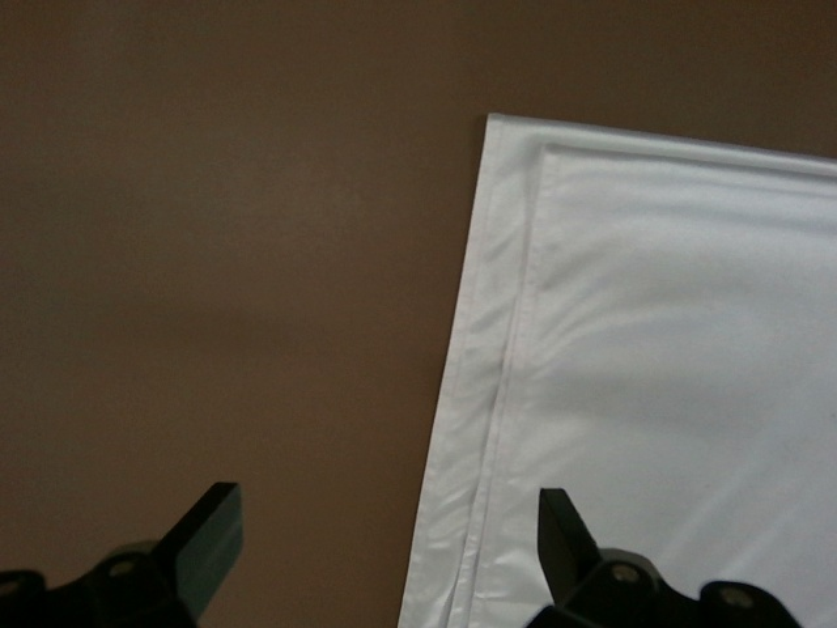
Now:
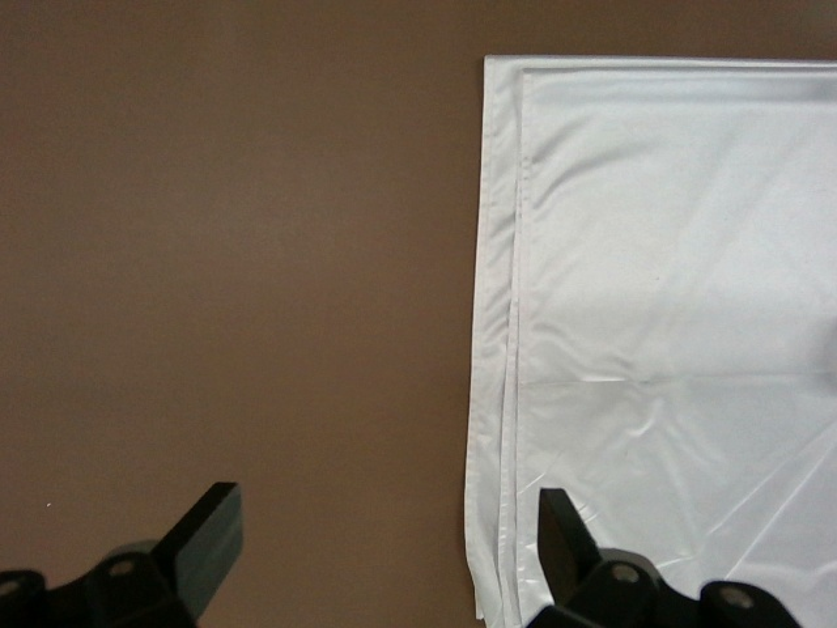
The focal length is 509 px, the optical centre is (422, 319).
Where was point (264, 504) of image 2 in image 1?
out of view
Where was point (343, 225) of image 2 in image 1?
[246, 339]
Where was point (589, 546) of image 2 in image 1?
on the gripper
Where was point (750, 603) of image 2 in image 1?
on the gripper
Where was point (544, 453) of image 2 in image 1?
out of view
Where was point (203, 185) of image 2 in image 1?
[50, 251]
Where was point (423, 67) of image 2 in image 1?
[390, 118]
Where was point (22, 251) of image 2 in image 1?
out of view
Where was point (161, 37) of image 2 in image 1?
out of view
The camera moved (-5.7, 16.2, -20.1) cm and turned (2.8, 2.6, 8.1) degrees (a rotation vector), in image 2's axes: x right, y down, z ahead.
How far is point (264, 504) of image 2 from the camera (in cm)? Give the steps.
Match in image 1: out of view, so can't triangulate
Depth by eye ≈ 62.5 cm
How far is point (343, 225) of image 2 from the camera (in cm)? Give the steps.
Match in image 1: (246, 339)
Lens distortion: small
Without the rotation = (246, 339) rotated by (-2.8, -2.6, -8.1) degrees = (225, 391)
Disparity in y = 391 - 225 = 166 px
Pixels from centre = 391 - 319 = 72 px
Depth = (focal length · move down - pixels from centre · move ahead) / disparity = (509 · 16.2 - 72 · (-20.1)) / 166 = (8245.8 - (-1447.2)) / 166 = 9693 / 166 = 58.4 cm
